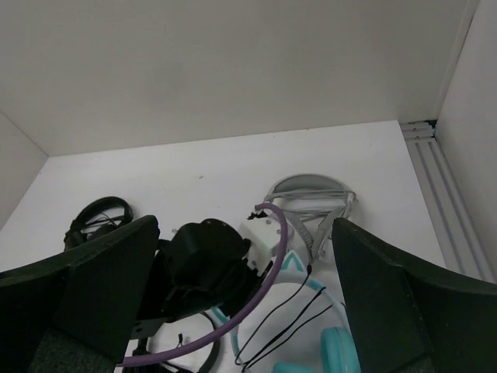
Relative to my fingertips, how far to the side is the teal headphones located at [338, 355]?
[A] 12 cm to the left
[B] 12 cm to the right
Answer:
[B]
